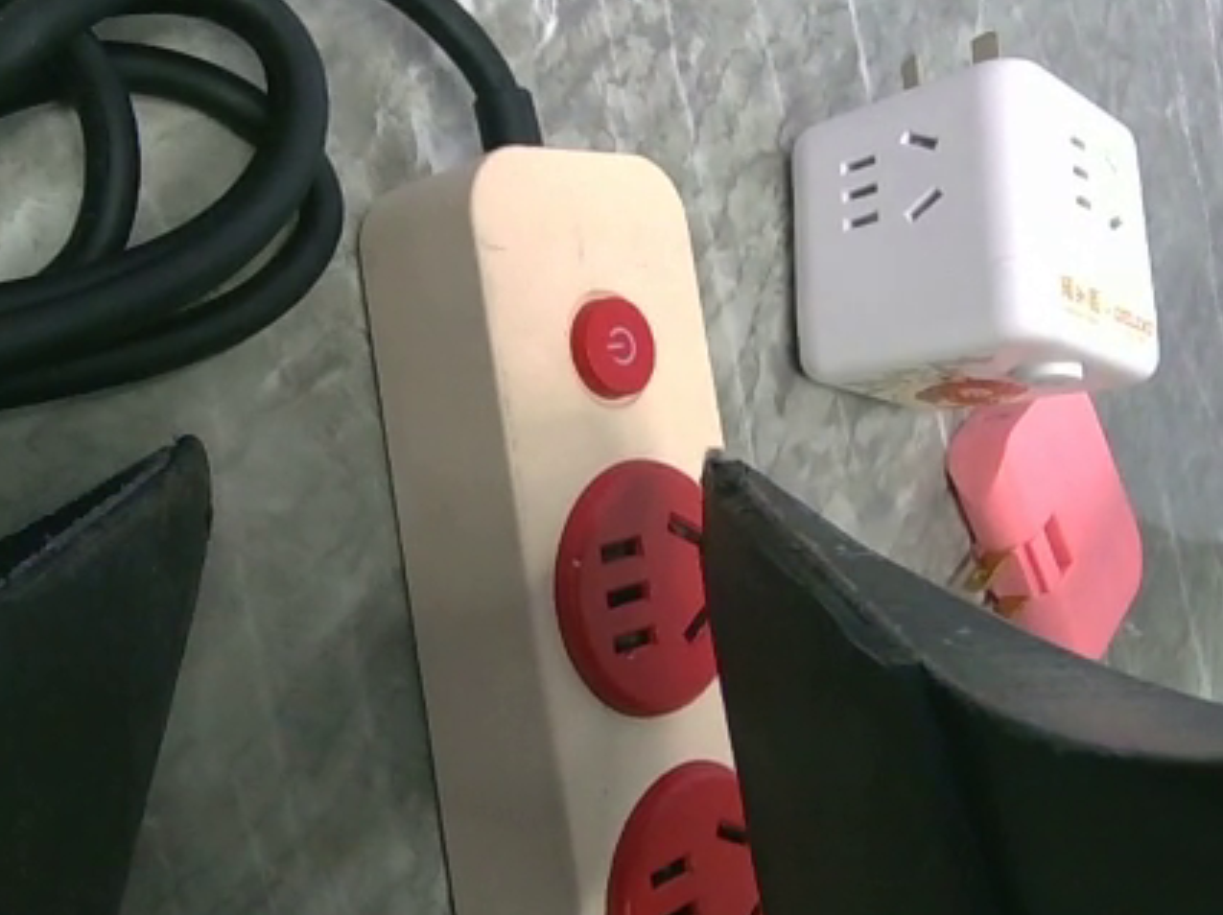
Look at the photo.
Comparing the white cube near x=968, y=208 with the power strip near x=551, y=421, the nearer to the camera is the power strip.
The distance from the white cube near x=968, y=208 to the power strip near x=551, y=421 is 11 centimeters.
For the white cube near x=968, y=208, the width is 7 centimeters.
